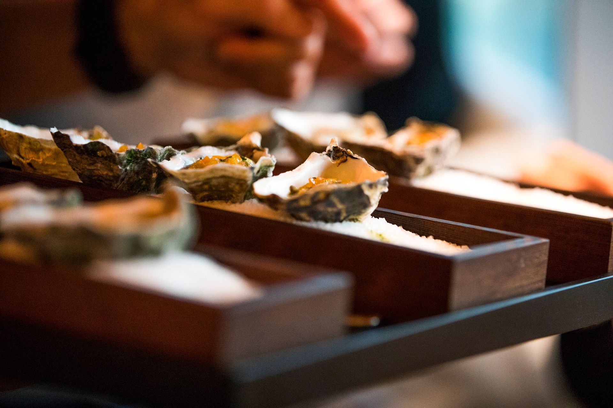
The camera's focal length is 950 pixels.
Find the distance between the oyster on half shell located at [325, 188] and the camera. Answer in mm. I'd estimate 523 mm.
